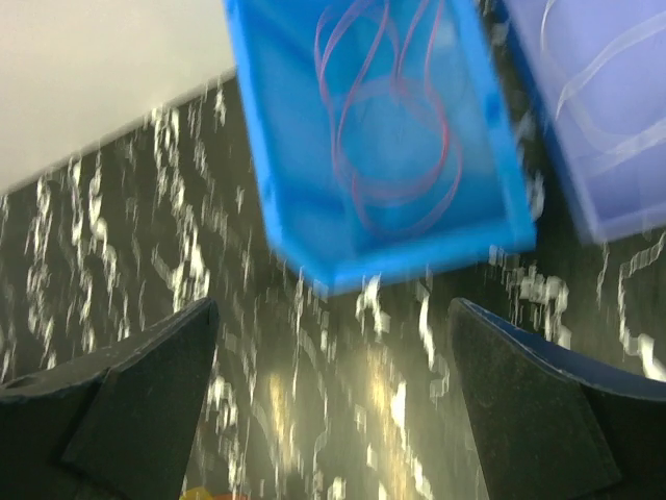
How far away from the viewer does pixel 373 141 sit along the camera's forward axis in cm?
34.5

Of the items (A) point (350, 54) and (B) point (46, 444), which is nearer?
(B) point (46, 444)

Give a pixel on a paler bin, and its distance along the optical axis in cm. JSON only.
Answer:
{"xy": [615, 115], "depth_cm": 27.0}

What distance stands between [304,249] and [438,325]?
0.13 m

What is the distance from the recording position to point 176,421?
109mm

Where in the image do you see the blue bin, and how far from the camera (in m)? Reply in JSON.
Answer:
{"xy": [416, 255], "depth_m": 0.273}

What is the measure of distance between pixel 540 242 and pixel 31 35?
422mm

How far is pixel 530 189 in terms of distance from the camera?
29.7 cm

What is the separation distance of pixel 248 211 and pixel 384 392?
213 mm

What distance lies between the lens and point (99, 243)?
1.638ft

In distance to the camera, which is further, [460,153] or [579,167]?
[460,153]

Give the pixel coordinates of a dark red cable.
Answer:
(390, 135)

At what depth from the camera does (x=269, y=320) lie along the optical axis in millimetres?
391

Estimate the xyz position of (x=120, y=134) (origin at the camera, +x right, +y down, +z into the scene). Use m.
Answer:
(-0.261, -0.144, 0.487)

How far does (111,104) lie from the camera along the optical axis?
0.43 meters

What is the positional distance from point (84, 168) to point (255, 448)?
40.3 centimetres

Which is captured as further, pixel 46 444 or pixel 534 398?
pixel 534 398

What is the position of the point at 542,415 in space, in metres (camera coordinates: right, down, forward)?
(0.042, 0.033, 0.082)

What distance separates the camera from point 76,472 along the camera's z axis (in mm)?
69

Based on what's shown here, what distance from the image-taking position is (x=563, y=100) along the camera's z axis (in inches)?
11.18
